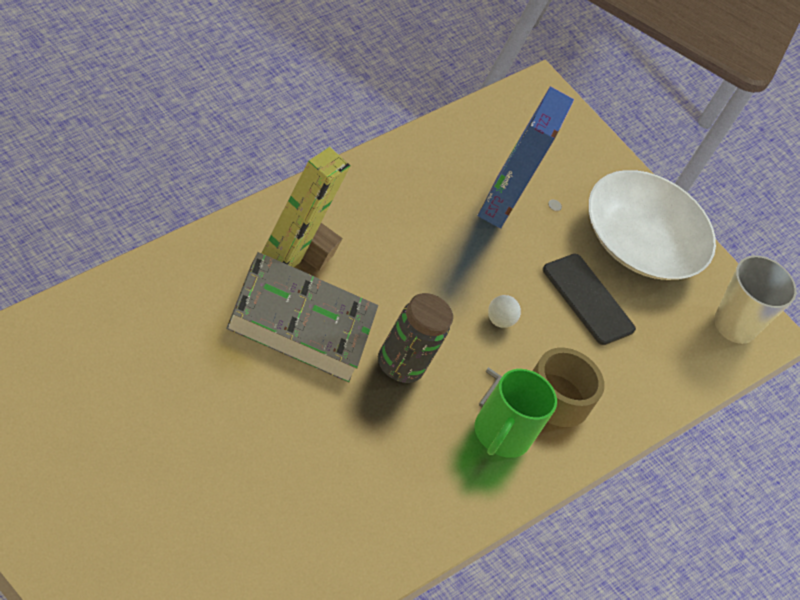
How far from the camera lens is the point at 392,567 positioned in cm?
347.6

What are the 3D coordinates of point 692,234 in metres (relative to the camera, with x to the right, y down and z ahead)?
(0.408, -0.091, 4.004)

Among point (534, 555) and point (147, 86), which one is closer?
point (534, 555)

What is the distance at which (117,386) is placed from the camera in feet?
11.477

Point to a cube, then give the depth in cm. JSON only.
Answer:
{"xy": [322, 247], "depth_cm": 371.0}

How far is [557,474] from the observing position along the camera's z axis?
3.664 m

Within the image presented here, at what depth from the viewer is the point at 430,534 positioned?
11.578 ft

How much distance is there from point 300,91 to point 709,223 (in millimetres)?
1288

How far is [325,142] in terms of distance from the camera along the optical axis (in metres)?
5.045

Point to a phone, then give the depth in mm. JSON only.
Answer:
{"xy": [589, 299], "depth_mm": 3867}

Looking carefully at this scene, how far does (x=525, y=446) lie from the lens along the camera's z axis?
3643 millimetres

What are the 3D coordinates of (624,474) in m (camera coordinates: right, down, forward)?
(0.376, 0.292, 4.811)

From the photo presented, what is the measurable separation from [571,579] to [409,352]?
1.116 m

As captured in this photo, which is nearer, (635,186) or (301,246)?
(301,246)

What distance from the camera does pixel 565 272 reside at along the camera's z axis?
388.3cm

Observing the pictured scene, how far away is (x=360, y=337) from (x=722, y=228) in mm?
1758

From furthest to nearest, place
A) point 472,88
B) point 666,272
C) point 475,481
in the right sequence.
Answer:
point 472,88 → point 666,272 → point 475,481

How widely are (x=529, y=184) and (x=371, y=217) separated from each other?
0.267 m

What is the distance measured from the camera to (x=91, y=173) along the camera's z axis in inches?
189.11
